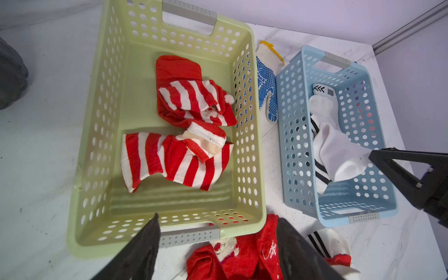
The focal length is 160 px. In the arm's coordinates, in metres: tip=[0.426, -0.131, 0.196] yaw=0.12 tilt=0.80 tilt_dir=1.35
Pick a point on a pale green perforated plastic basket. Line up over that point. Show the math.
Pale green perforated plastic basket: at (104, 121)
Spot straight below the gripper: (185, 200)
Offset right in the image ≈ -0.111 m
Offset up in the image ≈ 0.094 m
Image right, in the arm's axes = (cos(yaw), sin(yaw)) = (cos(0.12), sin(0.12)) = (0.993, 0.120)
Image up, in the arm's axes = (-sin(yaw), cos(yaw)) = (-0.120, 0.993)
Move = offset right × image right + offset up × image up = -0.111 × (0.993, 0.120) + 0.094 × (-0.120, 0.993) = (-0.122, 0.080) m
Target = tip + move = (0.426, -0.131) + (-0.122, 0.080) = (0.304, -0.051) m
Length of the move = √((-0.122)² + 0.080²) = 0.146 m
Lined up already (within 0.02 m)? 0.146 ≥ 0.02, so no
